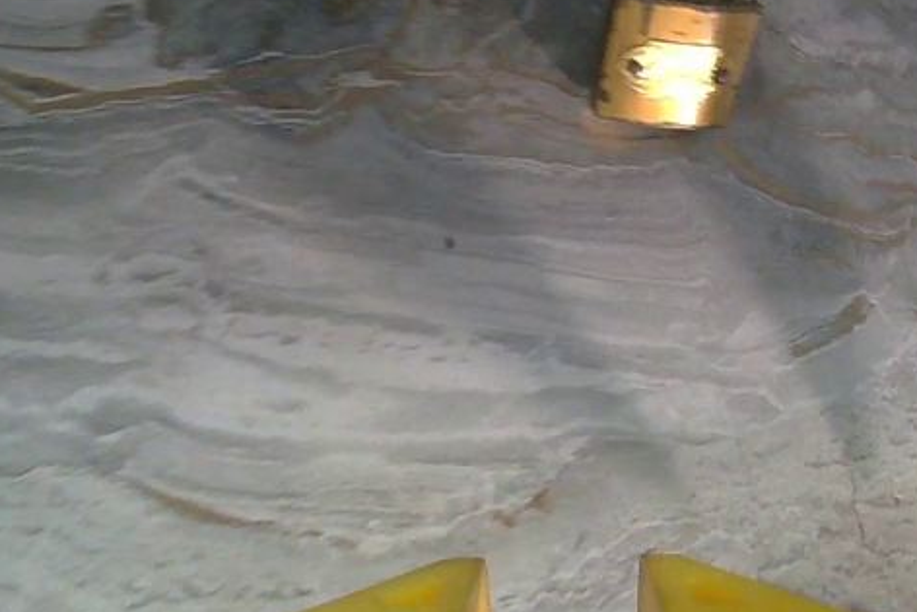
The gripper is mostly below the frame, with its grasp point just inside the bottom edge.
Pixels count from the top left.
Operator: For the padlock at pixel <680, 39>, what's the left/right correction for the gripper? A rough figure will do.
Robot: 2 centimeters right
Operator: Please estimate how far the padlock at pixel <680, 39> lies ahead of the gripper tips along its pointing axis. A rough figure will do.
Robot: 9 centimeters
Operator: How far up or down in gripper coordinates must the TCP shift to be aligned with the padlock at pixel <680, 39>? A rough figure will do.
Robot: 6 centimeters up
